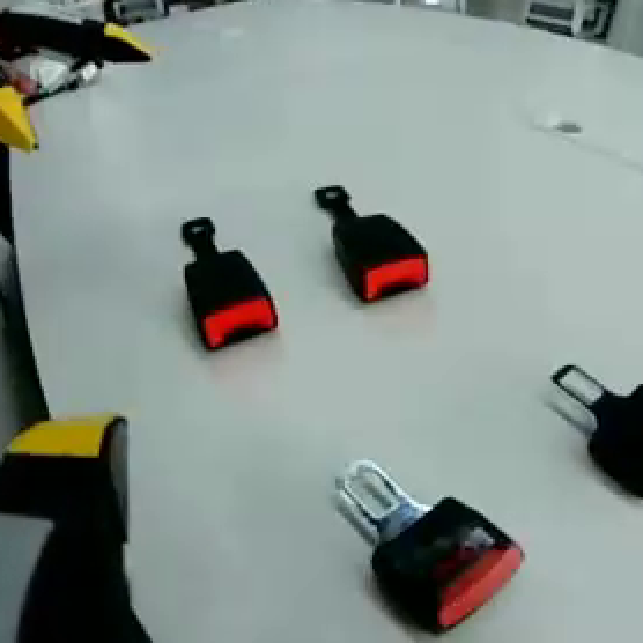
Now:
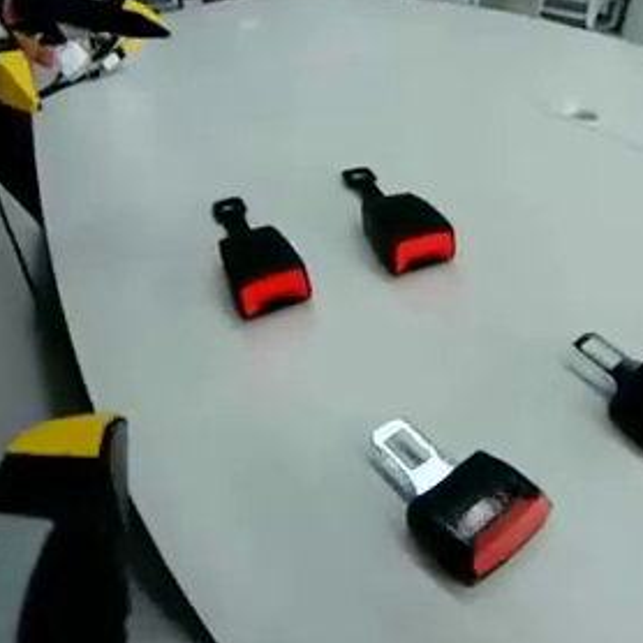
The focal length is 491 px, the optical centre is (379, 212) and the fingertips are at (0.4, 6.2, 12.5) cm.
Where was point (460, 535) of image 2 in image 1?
[427, 585]
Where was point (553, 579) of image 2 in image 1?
[525, 629]
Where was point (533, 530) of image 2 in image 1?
[503, 581]
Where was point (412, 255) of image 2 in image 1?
[384, 282]
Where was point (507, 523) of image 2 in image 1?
[476, 575]
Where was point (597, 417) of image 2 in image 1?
[577, 455]
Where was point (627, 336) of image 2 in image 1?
[609, 369]
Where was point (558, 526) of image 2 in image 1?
[530, 576]
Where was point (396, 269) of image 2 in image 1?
[367, 296]
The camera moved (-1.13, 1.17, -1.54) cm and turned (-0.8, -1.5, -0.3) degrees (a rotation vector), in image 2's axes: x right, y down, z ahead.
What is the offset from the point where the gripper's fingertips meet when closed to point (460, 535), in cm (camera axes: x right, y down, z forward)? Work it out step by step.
In image 1: (427, 585)
Lens distortion: too large to triangulate
Estimated depth ≈ 16.3 cm
Right of the camera ≈ 3.2 cm
Down from the camera ≈ 12.9 cm
Offset = (right, down, depth) − fingertips = (3.2, 12.9, 16.3) − (0.4, 6.2, 12.5) = (2.8, 6.7, 3.8) cm
Between the fingers? no
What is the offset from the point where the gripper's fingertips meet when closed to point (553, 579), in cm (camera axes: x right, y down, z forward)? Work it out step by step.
In image 1: (525, 629)
Lens distortion: too large to triangulate
Estimated depth ≈ 16.1 cm
Right of the camera ≈ 7.7 cm
Down from the camera ≈ 16.2 cm
Offset = (right, down, depth) − fingertips = (7.7, 16.2, 16.1) − (0.4, 6.2, 12.5) = (7.3, 10.0, 3.6) cm
Between the fingers? no
